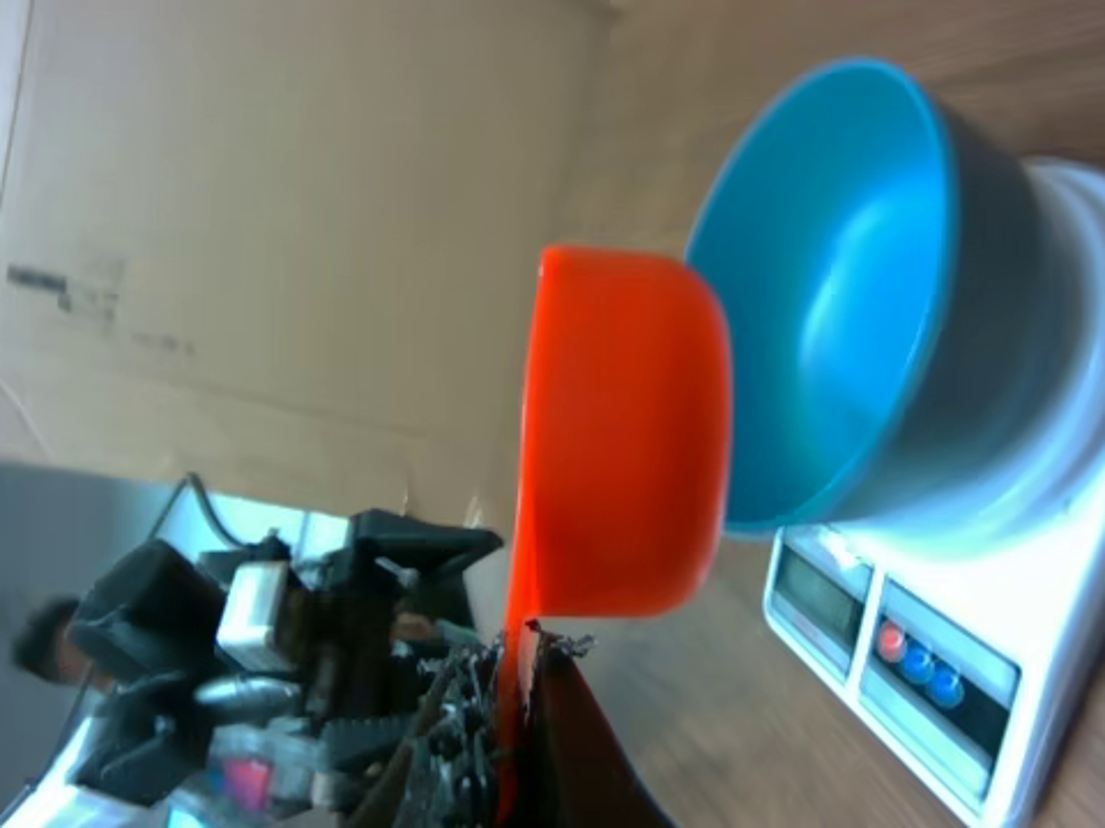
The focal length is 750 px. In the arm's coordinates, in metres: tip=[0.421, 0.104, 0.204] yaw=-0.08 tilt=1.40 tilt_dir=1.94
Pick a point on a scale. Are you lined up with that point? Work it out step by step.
Scale: at (942, 601)
Where the gripper would land if lowered vertically: right of the picture
Error right in the picture ≈ -0.093 m
Error up in the picture ≈ 0.081 m
Picture right, in the arm's axes = (cos(yaw), sin(yaw)) = (cos(-0.08), sin(-0.08)) = (0.997, -0.080)
Picture up, in the arm's axes = (-sin(yaw), cos(yaw)) = (0.080, 0.997)
Move = error right × picture right + error up × picture up = -0.093 × (0.997, -0.080) + 0.081 × (0.080, 0.997) = (-0.086, 0.088) m
Target = tip + move = (0.421, 0.104) + (-0.086, 0.088) = (0.335, 0.192) m
Distance to move = √((-0.086)² + 0.088²) = 0.123 m
Lined up (within 0.02 m)? 0.123 ≥ 0.02, so no
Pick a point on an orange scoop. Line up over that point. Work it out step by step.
Orange scoop: at (625, 426)
Where the gripper would land if lowered vertically: right of the picture
Error right in the picture ≈ 0.023 m (measured parallel to the ground, though from here the point appears left of the landing spot)
Error up in the picture ≈ 0.027 m
Picture right, in the arm's axes = (cos(yaw), sin(yaw)) = (cos(-0.08), sin(-0.08)) = (0.997, -0.080)
Picture up, in the arm's axes = (-sin(yaw), cos(yaw)) = (0.080, 0.997)
Move = error right × picture right + error up × picture up = 0.023 × (0.997, -0.080) + 0.027 × (0.080, 0.997) = (0.025, 0.025) m
Target = tip + move = (0.421, 0.104) + (0.025, 0.025) = (0.446, 0.129) m
Distance to move = √(0.025² + 0.025²) = 0.035 m
Already lined up (within 0.02 m)? 0.035 ≥ 0.02, so no
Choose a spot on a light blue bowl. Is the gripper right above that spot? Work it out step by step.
Light blue bowl: at (836, 254)
Where the gripper would land if lowered vertically: right of the picture
Error right in the picture ≈ -0.061 m
Error up in the picture ≈ 0.222 m
Picture right, in the arm's axes = (cos(yaw), sin(yaw)) = (cos(-0.08), sin(-0.08)) = (0.997, -0.080)
Picture up, in the arm's axes = (-sin(yaw), cos(yaw)) = (0.080, 0.997)
Move = error right × picture right + error up × picture up = -0.061 × (0.997, -0.080) + 0.222 × (0.080, 0.997) = (-0.043, 0.226) m
Target = tip + move = (0.421, 0.104) + (-0.043, 0.226) = (0.378, 0.330) m
Distance to move = √((-0.043)² + 0.226²) = 0.230 m
Lined up (within 0.02 m)? 0.230 ≥ 0.02, so no
